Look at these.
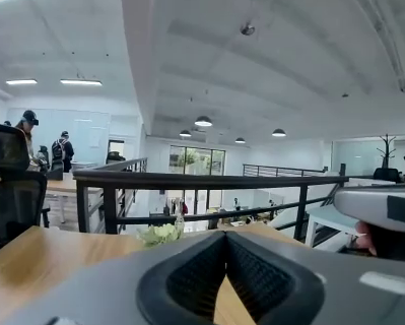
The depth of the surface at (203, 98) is 579 centimeters.
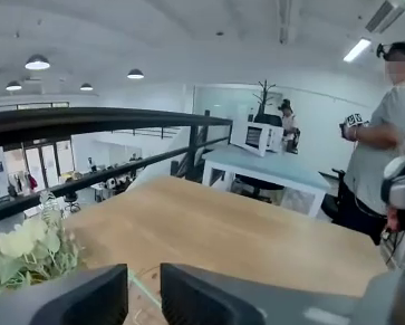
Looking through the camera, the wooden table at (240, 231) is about 40 centimeters away.
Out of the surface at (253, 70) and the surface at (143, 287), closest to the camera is the surface at (143, 287).
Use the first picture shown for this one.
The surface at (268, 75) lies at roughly 393 centimeters from the camera.
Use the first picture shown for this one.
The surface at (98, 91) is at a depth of 459 centimeters.
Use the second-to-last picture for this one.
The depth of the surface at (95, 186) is 69 centimeters.
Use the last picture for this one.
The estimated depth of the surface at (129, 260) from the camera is 24 centimeters.
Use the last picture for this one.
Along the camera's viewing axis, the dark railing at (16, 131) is 23 centimeters out.
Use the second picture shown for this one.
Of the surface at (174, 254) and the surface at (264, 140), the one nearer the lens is the surface at (174, 254).
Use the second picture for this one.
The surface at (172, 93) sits 681 centimeters from the camera.
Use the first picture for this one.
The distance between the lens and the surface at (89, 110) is 455 centimeters.
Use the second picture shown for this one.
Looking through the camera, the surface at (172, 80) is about 671 centimeters away.
